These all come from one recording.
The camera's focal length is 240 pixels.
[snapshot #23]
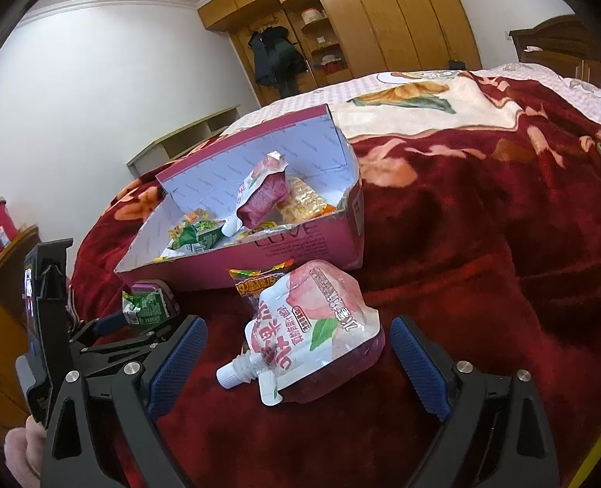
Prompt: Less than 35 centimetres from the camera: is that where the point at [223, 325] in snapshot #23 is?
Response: Yes

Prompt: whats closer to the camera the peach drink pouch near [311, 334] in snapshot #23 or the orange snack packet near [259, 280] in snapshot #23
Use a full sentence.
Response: Checking the peach drink pouch near [311, 334] in snapshot #23 against the orange snack packet near [259, 280] in snapshot #23, the one with less depth is the peach drink pouch.

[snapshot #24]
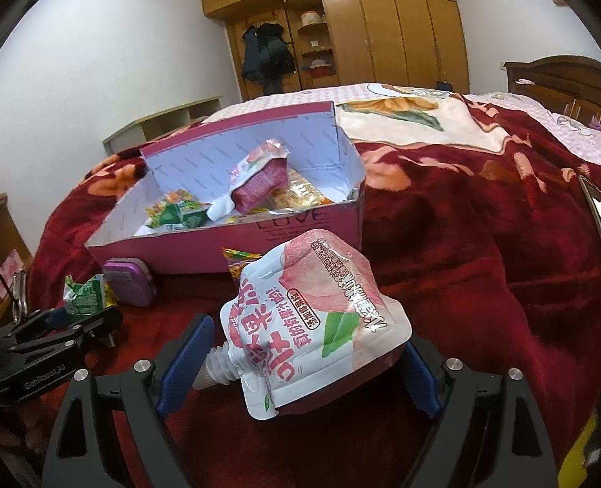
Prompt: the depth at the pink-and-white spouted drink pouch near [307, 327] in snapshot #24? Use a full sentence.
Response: The z-distance from the camera to the pink-and-white spouted drink pouch near [307, 327] in snapshot #24 is 8.5 centimetres.

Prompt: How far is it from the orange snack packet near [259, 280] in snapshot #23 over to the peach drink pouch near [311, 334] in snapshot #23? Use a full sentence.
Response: The peach drink pouch near [311, 334] in snapshot #23 lies at a distance from the orange snack packet near [259, 280] in snapshot #23 of about 5.9 centimetres.

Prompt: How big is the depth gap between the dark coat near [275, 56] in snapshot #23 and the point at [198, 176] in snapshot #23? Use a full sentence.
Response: The camera's distance to the dark coat near [275, 56] in snapshot #23 is greater than its distance to the point at [198, 176] in snapshot #23 by 211.8 centimetres.

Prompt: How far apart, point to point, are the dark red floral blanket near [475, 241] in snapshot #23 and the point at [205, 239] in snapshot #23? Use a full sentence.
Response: A straight line from the dark red floral blanket near [475, 241] in snapshot #23 to the point at [205, 239] in snapshot #23 would be 24.6 centimetres long.

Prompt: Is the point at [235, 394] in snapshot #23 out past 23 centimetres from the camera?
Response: No

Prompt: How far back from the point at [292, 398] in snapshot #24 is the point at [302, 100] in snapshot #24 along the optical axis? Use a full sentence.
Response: The front-to-back separation from the point at [292, 398] in snapshot #24 back to the point at [302, 100] in snapshot #24 is 77.5 centimetres.

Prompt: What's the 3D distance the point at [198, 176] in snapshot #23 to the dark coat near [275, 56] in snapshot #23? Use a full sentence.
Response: Taking depth into account, the point at [198, 176] in snapshot #23 and the dark coat near [275, 56] in snapshot #23 are 316.1 centimetres apart.

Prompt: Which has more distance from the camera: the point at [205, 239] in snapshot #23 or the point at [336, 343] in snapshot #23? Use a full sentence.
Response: From the camera's viewpoint, the farther of the point at [336, 343] in snapshot #23 and the point at [205, 239] in snapshot #23 is the point at [205, 239] in snapshot #23.

